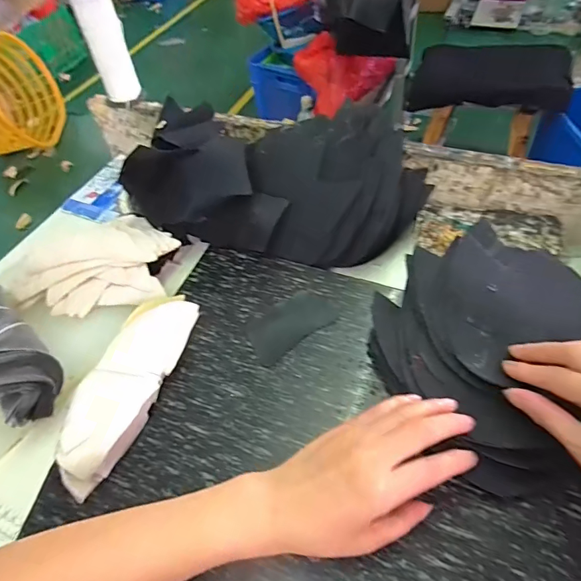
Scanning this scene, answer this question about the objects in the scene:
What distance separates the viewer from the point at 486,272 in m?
0.392

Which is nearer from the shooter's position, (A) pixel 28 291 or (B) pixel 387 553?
(B) pixel 387 553

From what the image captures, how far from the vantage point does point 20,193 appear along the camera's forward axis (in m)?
2.032

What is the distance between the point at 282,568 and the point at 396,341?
0.202 meters

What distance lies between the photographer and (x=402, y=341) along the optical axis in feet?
1.262

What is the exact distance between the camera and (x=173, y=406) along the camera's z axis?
0.396 metres

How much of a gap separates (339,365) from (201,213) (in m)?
0.244

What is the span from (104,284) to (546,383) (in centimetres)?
43.3

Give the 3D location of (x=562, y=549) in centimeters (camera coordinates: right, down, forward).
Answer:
(19.2, 18.3, 29.9)

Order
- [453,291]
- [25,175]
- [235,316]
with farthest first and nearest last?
[25,175] > [235,316] > [453,291]

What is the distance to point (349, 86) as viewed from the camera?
5.386 feet

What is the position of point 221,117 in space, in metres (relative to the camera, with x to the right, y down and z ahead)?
(-0.091, -0.229, 0.557)

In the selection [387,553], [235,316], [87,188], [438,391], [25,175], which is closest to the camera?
[387,553]

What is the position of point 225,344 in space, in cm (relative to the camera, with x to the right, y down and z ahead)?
(-6.7, 5.6, 43.5)

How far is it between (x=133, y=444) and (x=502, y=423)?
1.011 feet

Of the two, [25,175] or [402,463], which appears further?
[25,175]

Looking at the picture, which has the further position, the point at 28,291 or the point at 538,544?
the point at 28,291

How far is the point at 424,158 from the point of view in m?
0.481

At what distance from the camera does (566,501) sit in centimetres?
31.8

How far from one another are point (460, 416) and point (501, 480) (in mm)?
63

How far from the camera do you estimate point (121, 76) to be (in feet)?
1.943

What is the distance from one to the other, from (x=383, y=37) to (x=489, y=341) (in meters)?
1.236

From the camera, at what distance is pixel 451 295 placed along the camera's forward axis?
1.260 feet
